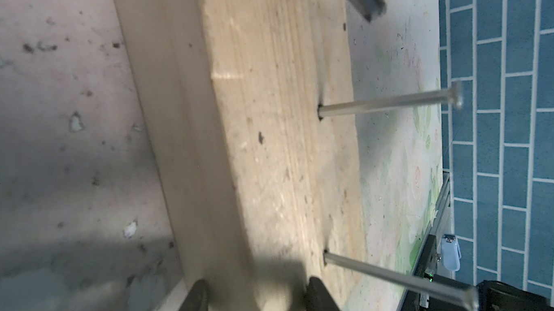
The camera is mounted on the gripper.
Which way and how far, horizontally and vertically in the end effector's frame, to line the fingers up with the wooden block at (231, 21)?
left 0.3 inches, then up 3.1 inches
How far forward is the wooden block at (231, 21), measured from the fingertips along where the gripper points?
0.5 inches
